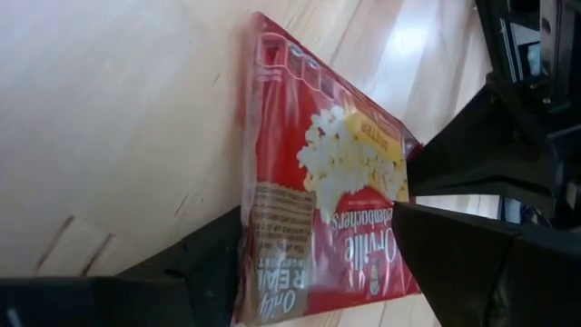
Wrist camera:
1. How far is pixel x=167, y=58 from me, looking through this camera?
85 mm.
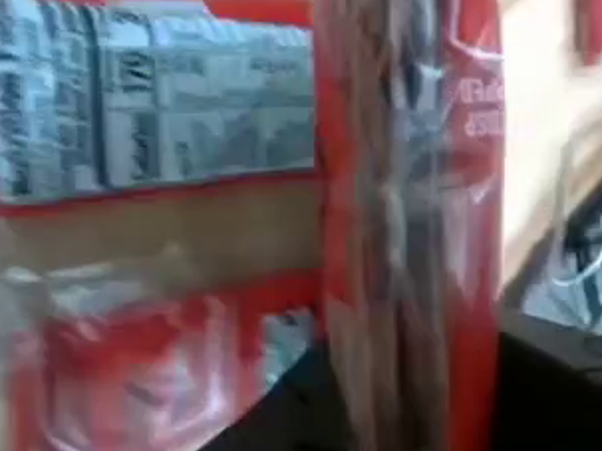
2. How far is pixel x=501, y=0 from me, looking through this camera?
299 mm.
